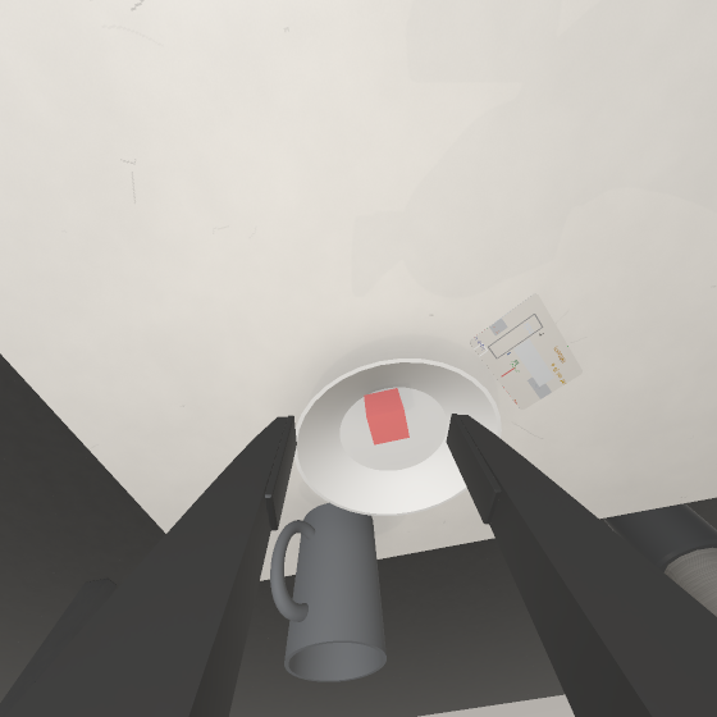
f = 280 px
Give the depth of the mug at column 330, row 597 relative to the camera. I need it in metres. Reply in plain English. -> The mug at column 330, row 597 lies at roughly 0.208 metres from the camera.
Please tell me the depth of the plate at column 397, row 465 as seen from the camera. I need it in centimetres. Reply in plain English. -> The distance between the lens and the plate at column 397, row 465 is 25.3 centimetres.
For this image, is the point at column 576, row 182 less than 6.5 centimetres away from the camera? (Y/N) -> N
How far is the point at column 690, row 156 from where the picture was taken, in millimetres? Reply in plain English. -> Along the camera's viewing axis, the point at column 690, row 156 is 158 millimetres out.
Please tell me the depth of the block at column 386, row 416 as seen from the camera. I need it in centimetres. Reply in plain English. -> Measured from the camera, the block at column 386, row 416 is 19.2 centimetres away.
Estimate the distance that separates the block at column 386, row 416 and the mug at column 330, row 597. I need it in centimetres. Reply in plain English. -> Between the block at column 386, row 416 and the mug at column 330, row 597, the distance is 14.4 centimetres.
